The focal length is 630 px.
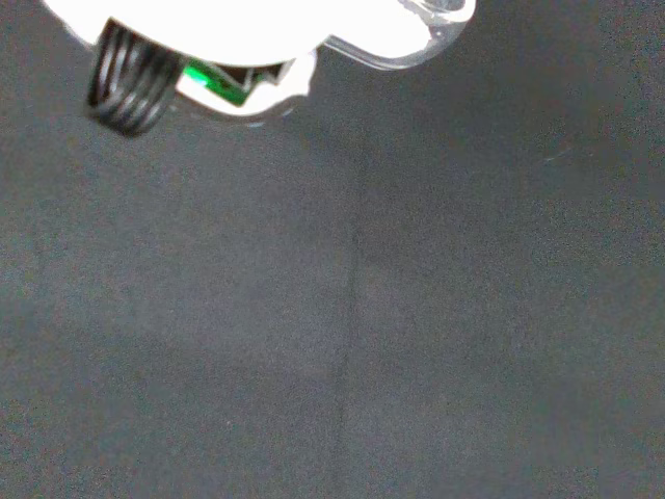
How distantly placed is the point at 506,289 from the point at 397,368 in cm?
8.0

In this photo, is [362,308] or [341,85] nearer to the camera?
[362,308]

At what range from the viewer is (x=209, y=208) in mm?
271

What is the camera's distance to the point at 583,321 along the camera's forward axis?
325 millimetres

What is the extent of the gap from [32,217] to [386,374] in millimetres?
151

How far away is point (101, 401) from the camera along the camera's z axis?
0.719 feet

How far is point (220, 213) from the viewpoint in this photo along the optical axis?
0.272 metres

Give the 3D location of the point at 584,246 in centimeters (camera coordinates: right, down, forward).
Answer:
(13.7, -0.2, 35.2)

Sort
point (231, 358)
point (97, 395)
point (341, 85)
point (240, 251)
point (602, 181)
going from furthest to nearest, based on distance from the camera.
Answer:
point (602, 181) → point (341, 85) → point (240, 251) → point (231, 358) → point (97, 395)

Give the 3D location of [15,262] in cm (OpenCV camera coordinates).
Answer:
(-11.5, 0.4, 23.0)

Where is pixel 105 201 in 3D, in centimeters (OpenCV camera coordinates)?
(-9.1, -2.0, 25.4)

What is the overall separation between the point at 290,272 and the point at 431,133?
128mm

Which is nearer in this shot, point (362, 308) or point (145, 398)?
point (145, 398)

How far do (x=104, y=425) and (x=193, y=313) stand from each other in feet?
0.169

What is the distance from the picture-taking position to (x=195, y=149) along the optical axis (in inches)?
11.11

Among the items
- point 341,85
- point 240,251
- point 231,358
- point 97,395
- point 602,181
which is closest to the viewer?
point 97,395

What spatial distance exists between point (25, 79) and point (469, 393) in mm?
230

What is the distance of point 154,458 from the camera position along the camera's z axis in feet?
0.713

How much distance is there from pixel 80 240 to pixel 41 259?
16 mm

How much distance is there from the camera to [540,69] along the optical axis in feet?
1.364

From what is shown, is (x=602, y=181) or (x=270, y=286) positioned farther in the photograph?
(x=602, y=181)

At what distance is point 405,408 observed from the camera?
26.3 cm

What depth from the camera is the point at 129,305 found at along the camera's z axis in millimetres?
238
